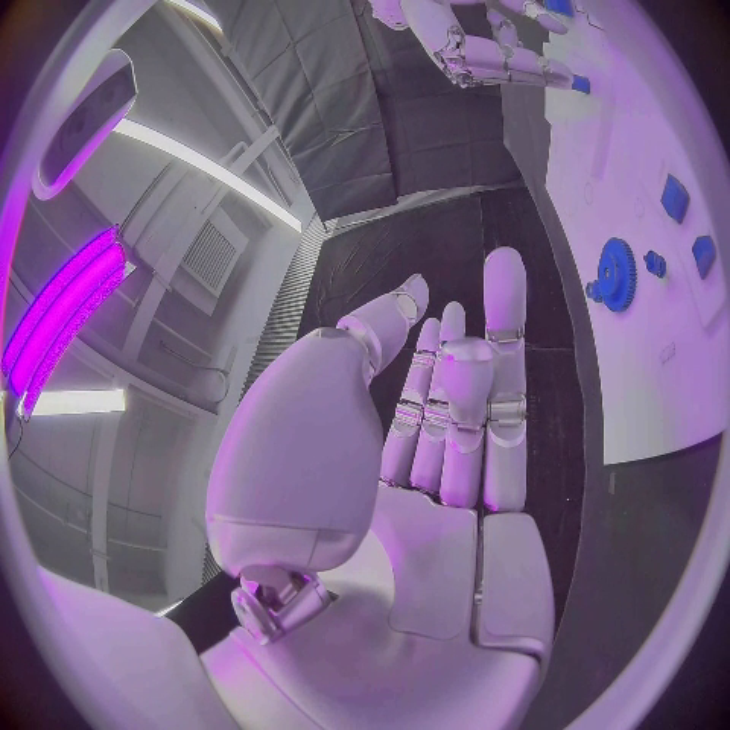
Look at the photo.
> Can you tell me whether the surface at (239, 253) or the surface at (266, 242) is closer to the camera?
The surface at (239, 253).
> What's the spatial distance between the surface at (201, 230) and the surface at (266, 242)?
0.65 meters.
> How far away from the viewer does the surface at (250, 260) sit?
1.59 meters.
> How far off is the surface at (230, 265) from the surface at (250, 260)?
0.21 meters.
> Please determine how far apart the surface at (239, 253) and the surface at (280, 262) are.
0.42 meters.
> the surface at (230, 265) vs the surface at (201, 230), which is further away
The surface at (230, 265).
> Depth to the surface at (437, 230), please.
0.94 meters.
